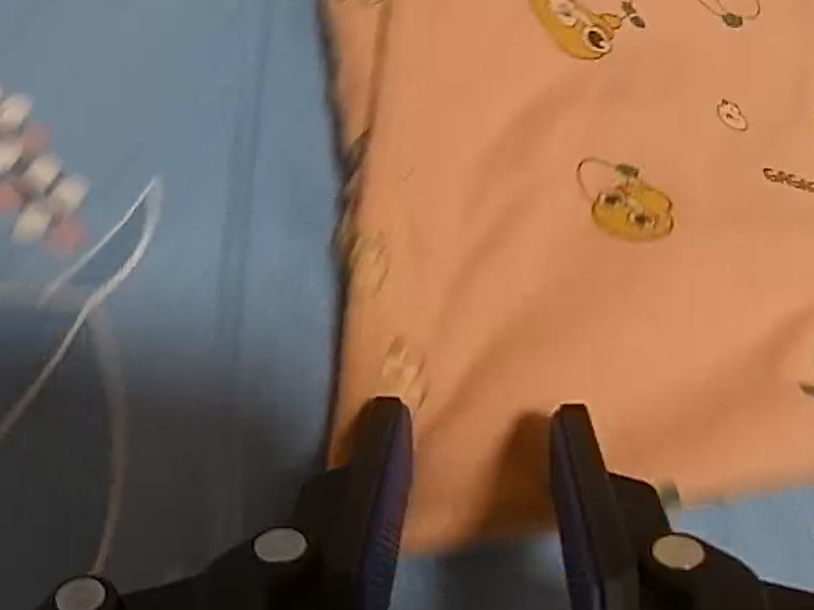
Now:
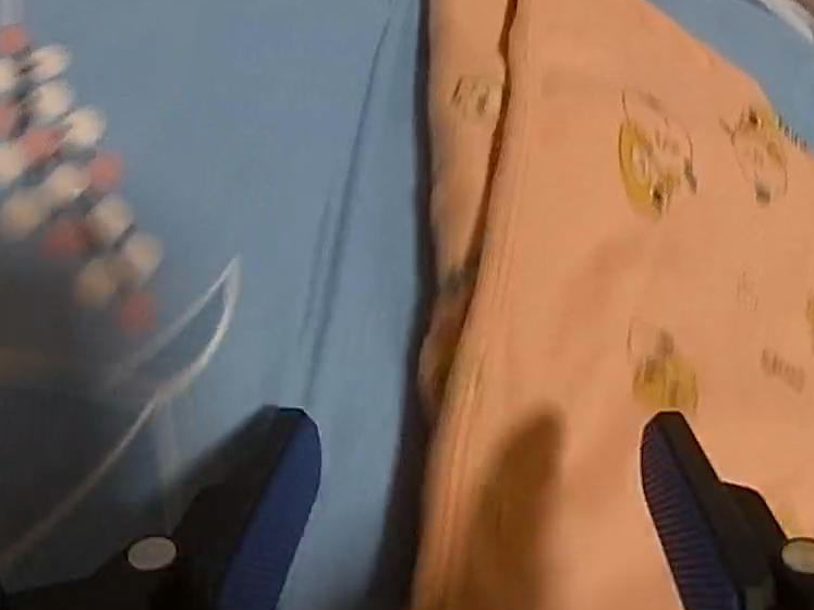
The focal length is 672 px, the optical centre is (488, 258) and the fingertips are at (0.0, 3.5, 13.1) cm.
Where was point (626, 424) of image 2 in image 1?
[589, 256]
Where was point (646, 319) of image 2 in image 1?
[599, 156]
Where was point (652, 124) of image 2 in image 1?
out of view
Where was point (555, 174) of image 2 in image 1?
[452, 41]
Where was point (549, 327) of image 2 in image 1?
[465, 183]
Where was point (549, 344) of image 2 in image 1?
[468, 199]
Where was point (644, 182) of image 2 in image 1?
[572, 26]
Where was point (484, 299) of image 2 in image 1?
[378, 170]
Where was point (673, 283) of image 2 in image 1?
[630, 117]
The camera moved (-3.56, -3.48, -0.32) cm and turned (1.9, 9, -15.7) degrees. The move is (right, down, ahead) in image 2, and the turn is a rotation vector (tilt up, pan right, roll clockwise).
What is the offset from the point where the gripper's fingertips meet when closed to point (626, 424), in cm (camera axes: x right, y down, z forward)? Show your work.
Match in image 1: (589, 256)
Lens distortion: small
Without the rotation = (589, 256) rotated by (-1.9, -9, 15.7) degrees = (478, 291)
Shift in x = 478 - 626 = -148 px
Pixels from centre = 478 - 488 = -10 px
Depth = (focal length × move right - pixels from centre × move ahead) / shift = (672 × (-3.56) - (-10) × (-0.32)) / (-148) = (-2392.32 - 3.2) / (-148) = -2395.52 / (-148) = 16.2 cm
Right of the camera ≈ 3.4 cm
Down from the camera ≈ 4.1 cm
From the fingertips = (right, down, depth) - fingertips = (3.4, 4.1, 16.2) - (0.0, 3.5, 13.1) = (3.4, 0.6, 3.1) cm
Between the fingers? no
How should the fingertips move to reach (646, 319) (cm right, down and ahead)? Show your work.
Match in image 1: (599, 156)
Lens distortion: small
Without the rotation = (599, 156) rotated by (-1.9, -9, 15.7) degrees = (513, 199)
Shift in x = 513 - 646 = -133 px
Pixels from centre = 513 - 488 = 25 px
Depth = (focal length × move right - pixels from centre × move ahead) / shift = (672 × (-3.56) - 25 × (-0.32)) / (-133) = (-2392.32 - (-8)) / (-133) = -2384.32 / (-133) = 17.9 cm
Right of the camera = (x - centre x) × depth / focal length = (646 - 488) × 17.9 / 672 = 4.2 cm
Down from the camera = (y - centre y) × depth / focal length = (319 - 258) × 17.9 / 672 = 1.6 cm
From the fingertips = (right, down, depth) - fingertips = (4.2, 1.6, 17.9) - (0.0, 3.5, 13.1) = (4.2, -1.9, 4.8) cm
Between the fingers? no
